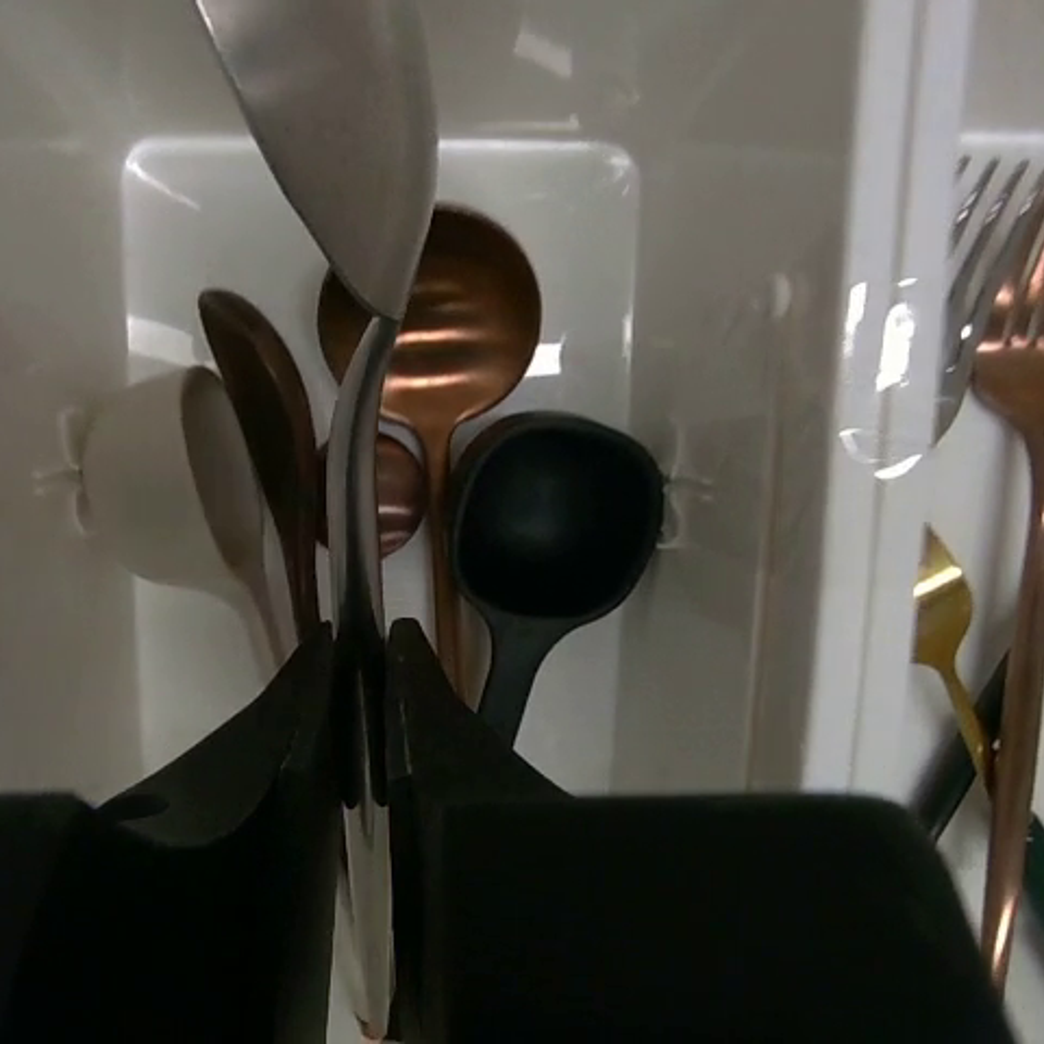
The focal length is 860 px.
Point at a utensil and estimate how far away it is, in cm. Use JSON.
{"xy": [557, 494], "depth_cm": 18.3}
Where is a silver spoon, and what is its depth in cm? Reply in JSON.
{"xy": [331, 75], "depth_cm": 9.7}
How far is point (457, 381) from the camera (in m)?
0.19
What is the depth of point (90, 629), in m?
0.19
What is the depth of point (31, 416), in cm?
15.7
